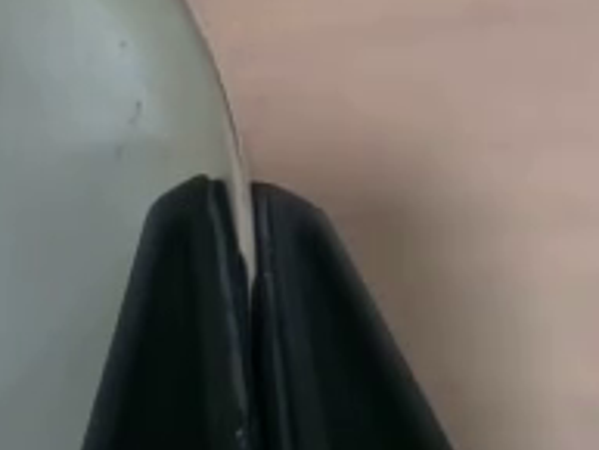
the depth at the surface at (445, 10)?
=> Approximately 6.7 inches
Given 10 inches, is the surface at (352, 57) nearer the camera than that? Yes or no?
=> Yes
At what distance from the camera does the surface at (349, 29) appear?
=> Approximately 6.7 inches
What's the range from the camera to the surface at (377, 60)?
=> Approximately 6.6 inches
